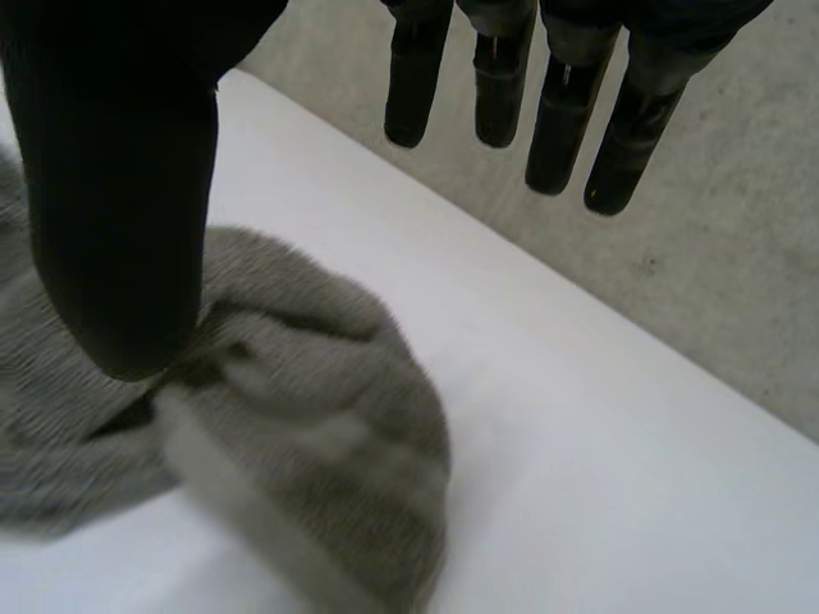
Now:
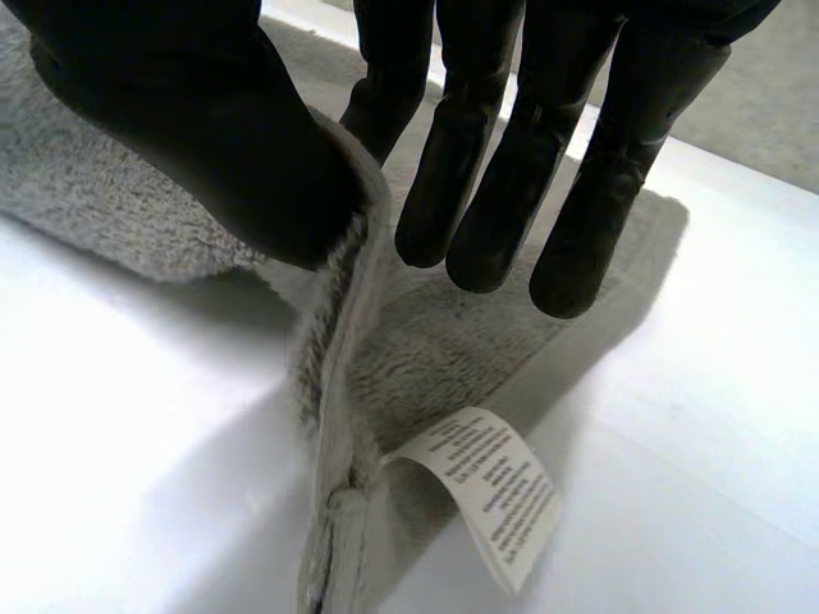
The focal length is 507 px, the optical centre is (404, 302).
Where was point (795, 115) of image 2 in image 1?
[770, 381]
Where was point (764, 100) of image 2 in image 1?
[745, 359]
